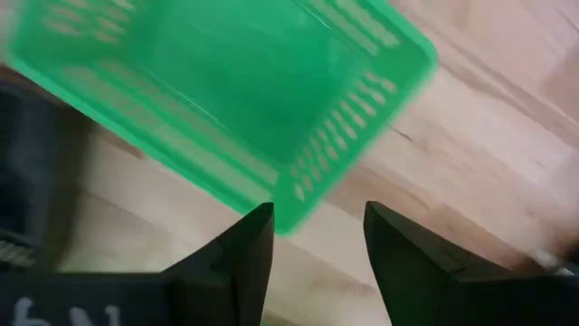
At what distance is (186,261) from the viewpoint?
6.3cm

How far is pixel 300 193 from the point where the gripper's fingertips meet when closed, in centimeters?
6.1

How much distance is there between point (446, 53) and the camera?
0.180m

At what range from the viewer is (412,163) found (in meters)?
0.206

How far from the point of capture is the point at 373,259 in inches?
3.77

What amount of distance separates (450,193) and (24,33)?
26.2cm

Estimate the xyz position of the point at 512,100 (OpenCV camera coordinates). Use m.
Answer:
(0.146, -0.042, 0.189)

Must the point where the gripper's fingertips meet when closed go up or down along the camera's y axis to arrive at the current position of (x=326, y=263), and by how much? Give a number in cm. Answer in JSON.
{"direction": "down", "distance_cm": 6.3}

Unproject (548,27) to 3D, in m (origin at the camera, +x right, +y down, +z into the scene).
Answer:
(0.155, -0.082, 0.173)

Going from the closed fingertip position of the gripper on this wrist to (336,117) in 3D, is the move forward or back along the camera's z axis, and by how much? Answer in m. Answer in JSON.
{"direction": "forward", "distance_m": 0.073}

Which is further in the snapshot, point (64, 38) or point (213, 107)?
point (213, 107)

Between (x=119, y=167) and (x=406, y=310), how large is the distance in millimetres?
209

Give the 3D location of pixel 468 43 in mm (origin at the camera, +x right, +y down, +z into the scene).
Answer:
(109, -74, 177)

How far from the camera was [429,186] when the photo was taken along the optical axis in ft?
0.699

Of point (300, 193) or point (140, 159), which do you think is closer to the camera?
point (300, 193)

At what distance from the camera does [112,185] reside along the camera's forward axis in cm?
21.6

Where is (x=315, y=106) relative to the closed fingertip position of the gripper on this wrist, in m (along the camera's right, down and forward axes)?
(0.006, -0.056, 0.083)

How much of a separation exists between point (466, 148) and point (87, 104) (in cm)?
22.6

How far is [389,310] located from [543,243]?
22.4 cm

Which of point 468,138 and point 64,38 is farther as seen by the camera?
point 468,138

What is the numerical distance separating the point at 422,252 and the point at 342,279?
0.642ft

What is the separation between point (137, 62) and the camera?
183 mm

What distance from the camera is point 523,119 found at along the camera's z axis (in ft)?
0.636

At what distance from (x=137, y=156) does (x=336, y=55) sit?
0.155m

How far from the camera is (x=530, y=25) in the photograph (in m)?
0.173
